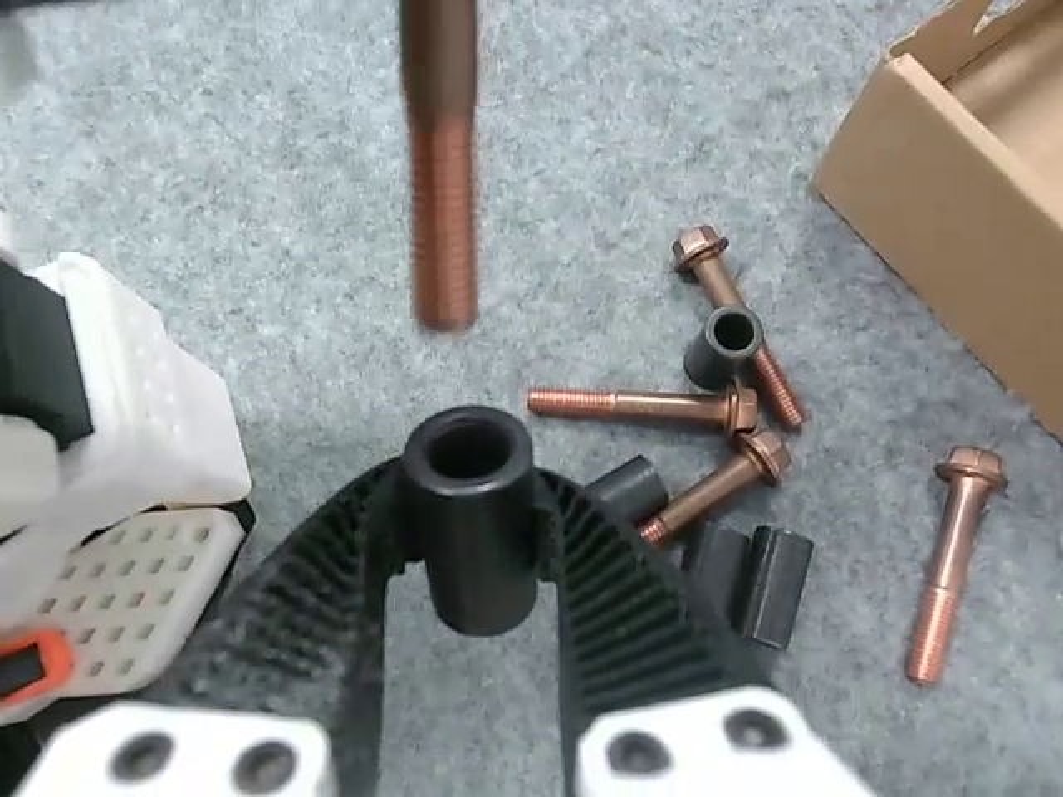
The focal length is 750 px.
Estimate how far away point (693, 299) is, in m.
0.262
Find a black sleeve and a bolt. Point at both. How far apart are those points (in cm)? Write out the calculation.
Black sleeve: at (472, 523), depth ≈ 11.8 cm
Bolt: at (444, 183), depth ≈ 10.7 cm
Difference across the image ≈ 5.0 cm
Depth difference = 11.8 − 10.7 = 1.1 cm
Straight-line distance = √(difference across the image² + depth difference²) = √(5.0² + 1.1²) = 5.1 cm
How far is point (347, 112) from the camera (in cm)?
28.8
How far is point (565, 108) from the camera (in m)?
0.285
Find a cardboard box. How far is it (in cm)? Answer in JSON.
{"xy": [964, 218], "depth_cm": 22.0}
